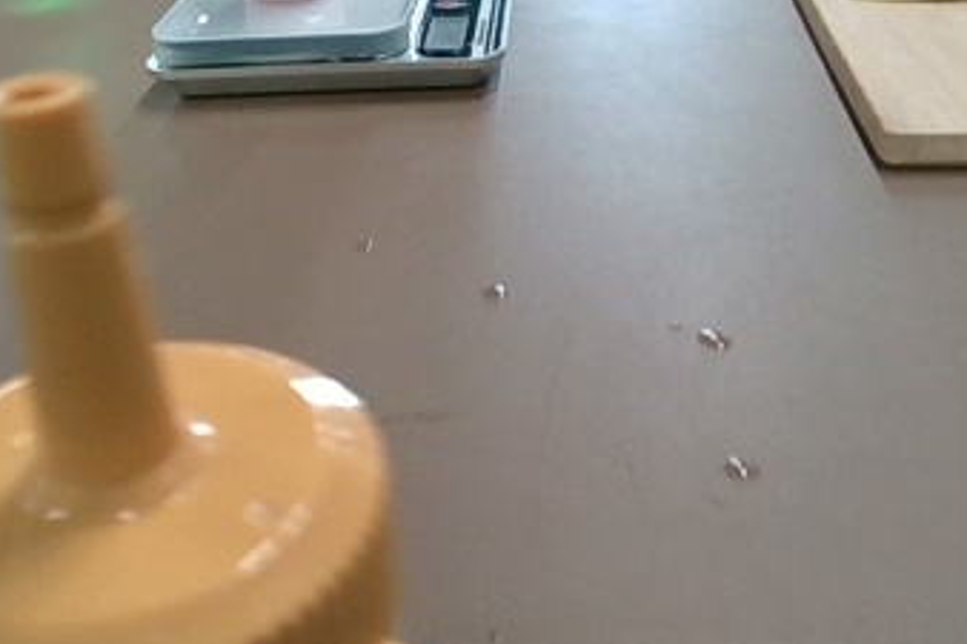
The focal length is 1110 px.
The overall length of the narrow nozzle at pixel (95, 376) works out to 36 millimeters.
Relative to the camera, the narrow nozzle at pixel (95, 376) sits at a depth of 96 millimeters.
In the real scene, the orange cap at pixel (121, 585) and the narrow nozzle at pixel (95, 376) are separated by 18 millimeters, point to point.
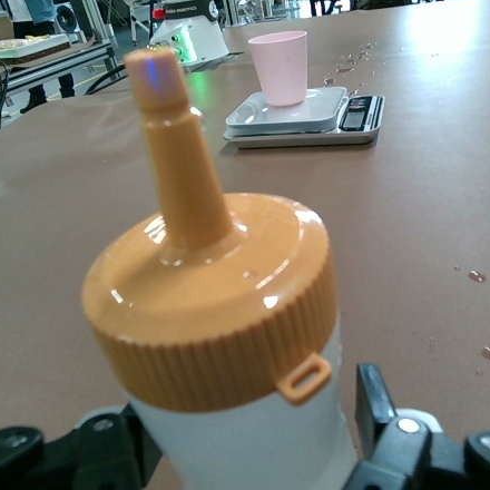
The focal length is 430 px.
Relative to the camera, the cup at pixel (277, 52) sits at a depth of 523 millimeters.
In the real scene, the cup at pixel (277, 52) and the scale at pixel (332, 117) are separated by 103 millimeters, point to point.
